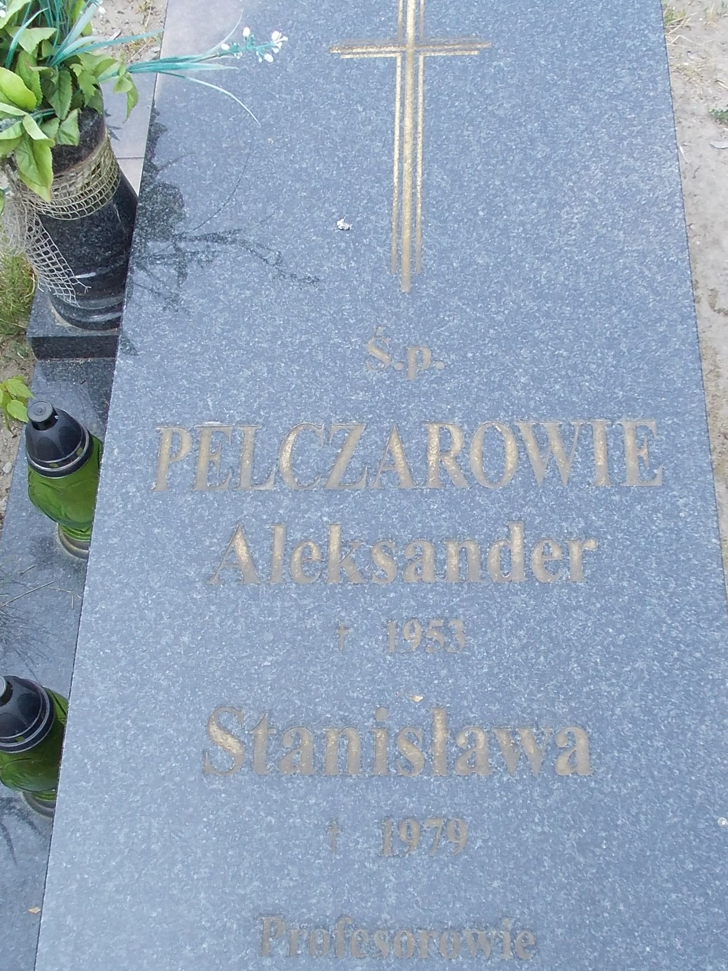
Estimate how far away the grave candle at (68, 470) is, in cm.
150.0
